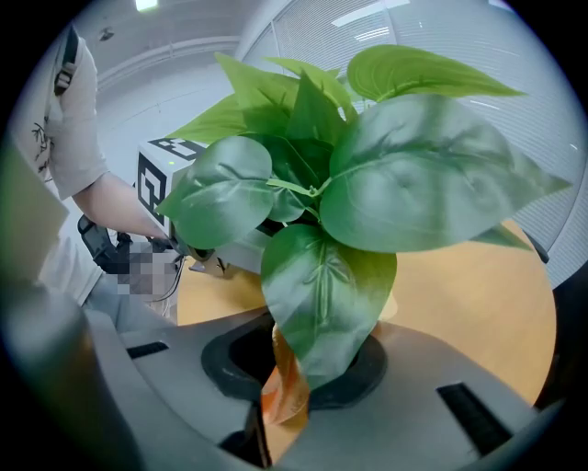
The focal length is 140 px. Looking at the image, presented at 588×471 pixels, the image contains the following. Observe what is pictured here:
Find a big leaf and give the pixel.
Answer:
(326,294)

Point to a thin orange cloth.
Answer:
(283, 382)

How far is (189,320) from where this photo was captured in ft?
0.459
